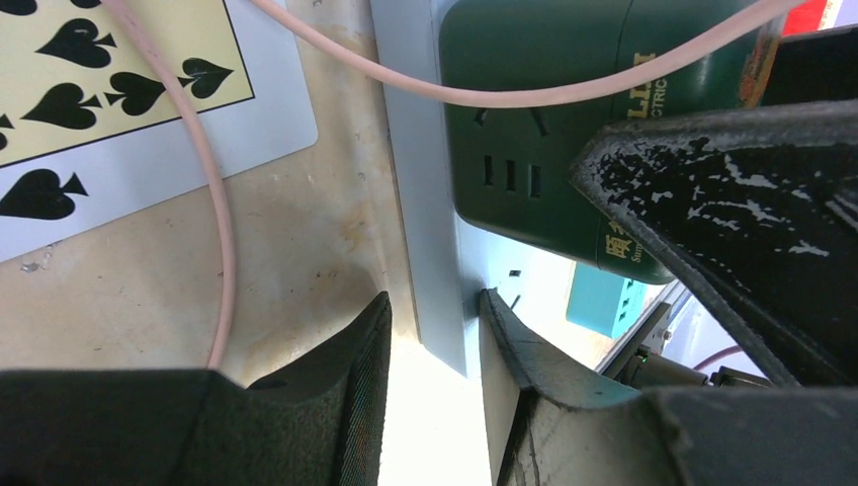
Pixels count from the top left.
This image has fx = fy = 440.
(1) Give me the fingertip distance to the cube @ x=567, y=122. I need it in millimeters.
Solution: 80 millimetres in a straight line.
